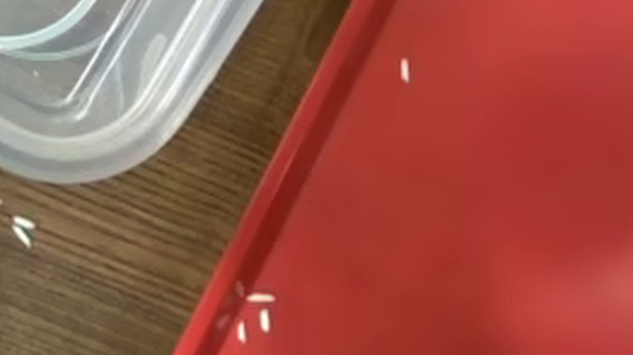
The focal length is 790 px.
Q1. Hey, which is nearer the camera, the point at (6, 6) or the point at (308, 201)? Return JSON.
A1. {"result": "point at (6, 6)"}

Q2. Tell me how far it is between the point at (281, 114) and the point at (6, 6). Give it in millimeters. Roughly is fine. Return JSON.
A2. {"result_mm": 81}

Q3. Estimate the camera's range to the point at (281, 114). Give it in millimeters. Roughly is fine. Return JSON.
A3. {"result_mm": 224}

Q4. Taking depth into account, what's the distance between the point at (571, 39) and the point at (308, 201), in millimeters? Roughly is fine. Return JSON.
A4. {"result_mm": 94}

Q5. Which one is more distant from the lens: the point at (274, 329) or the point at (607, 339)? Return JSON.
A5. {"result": "point at (607, 339)"}

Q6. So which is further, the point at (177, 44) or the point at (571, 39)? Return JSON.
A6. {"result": "point at (571, 39)"}

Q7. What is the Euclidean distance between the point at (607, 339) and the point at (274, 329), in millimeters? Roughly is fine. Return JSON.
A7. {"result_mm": 106}

